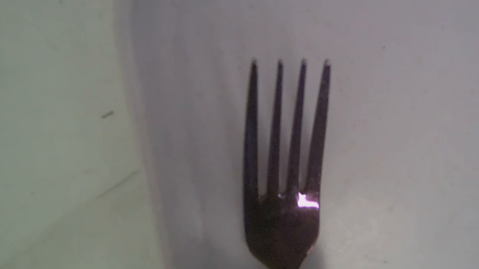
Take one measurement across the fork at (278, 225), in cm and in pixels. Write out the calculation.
True size ~ 2.4 cm
Opposite edges: (244, 223), (318, 228)
Apparent size = sqrt((318 - 244)**2 + (228 - 223)**2) = 74 px
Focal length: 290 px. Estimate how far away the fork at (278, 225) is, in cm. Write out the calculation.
Depth = focal length * true size / apparent size = 290 * 2.4 / 74 = 9.4 cm
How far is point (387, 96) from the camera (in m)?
0.09
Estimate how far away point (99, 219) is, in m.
0.08
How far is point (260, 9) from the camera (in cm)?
7.4
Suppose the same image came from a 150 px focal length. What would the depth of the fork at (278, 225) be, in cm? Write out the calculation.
Depth = focal length * true size / apparent size = 150 * 2.4 / 74 = 4.9 cm
